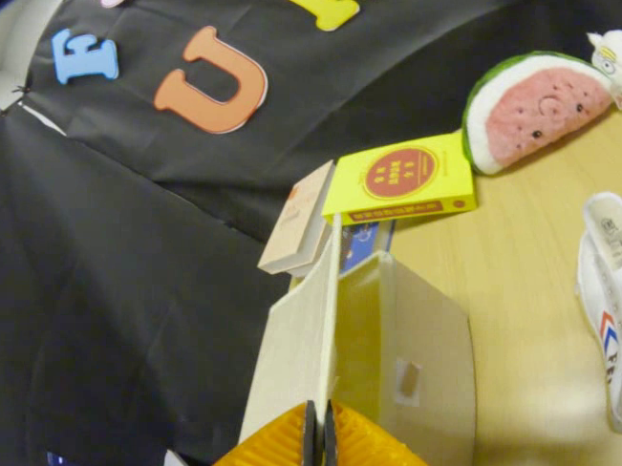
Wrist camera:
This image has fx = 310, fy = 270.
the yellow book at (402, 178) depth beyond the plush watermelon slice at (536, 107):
19.4 cm
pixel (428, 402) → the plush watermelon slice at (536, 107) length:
43.7 cm
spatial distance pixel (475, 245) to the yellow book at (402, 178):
18.1 cm
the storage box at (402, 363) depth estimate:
20.2 cm
